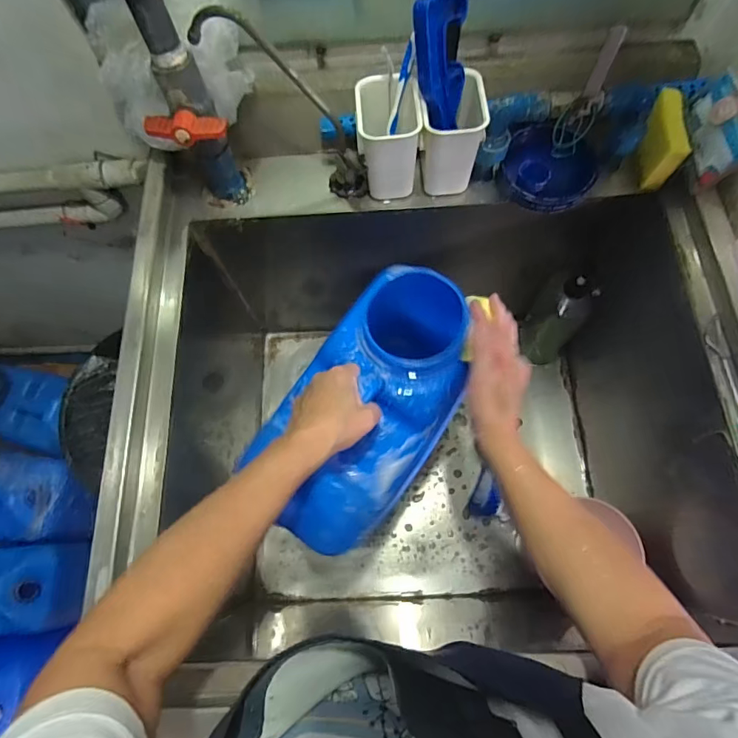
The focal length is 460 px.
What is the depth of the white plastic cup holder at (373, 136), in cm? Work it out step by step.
Edge pixels: (385, 74), (392, 200)
Real span: about 15.3 cm
Span in pixels = sqrt((392 - 385)^2 + (200 - 74)^2) = 126 px
Distance from the camera = focal length * real span / span in pixels = 460 * 15.3 / 126 = 55.9 cm
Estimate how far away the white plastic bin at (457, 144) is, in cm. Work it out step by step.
Edge pixels: (465, 68), (465, 190)
Real span: about 14.9 cm
Span in pixels = 190 - 68 = 122 px
Distance from the camera = focal length * real span / span in pixels = 460 * 14.9 / 122 = 56.2 cm
